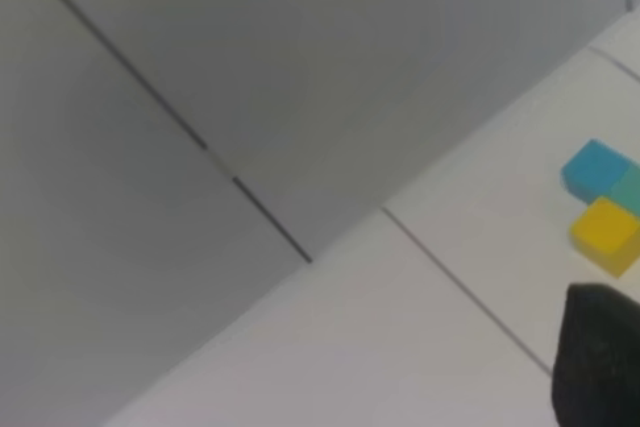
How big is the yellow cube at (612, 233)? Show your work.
Actual size ≈ 4.7 cm
Endpoints: (590, 259), (630, 213)
Size in pixels = √((630 − 590)² + (259 − 213)²) = 61 px
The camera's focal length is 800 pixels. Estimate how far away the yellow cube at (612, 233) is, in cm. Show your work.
Distance from the camera = focal length × actual size ÷ size in pixels = 800 × 4.7 ÷ 61 = 61.6 cm
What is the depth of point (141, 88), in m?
0.613
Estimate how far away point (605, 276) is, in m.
0.649
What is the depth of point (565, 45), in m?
0.790
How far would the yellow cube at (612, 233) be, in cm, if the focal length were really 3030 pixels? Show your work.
Distance from the camera = focal length × actual size ÷ size in pixels = 3030 × 4.7 ÷ 61 = 233.5 cm
